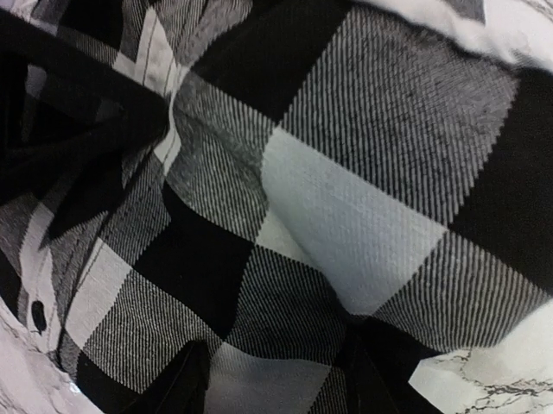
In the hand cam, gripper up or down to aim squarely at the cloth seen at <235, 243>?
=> Up.
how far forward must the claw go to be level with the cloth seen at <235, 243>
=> 1.2 centimeters.
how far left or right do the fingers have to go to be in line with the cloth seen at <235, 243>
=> Left: 1.1 centimeters.
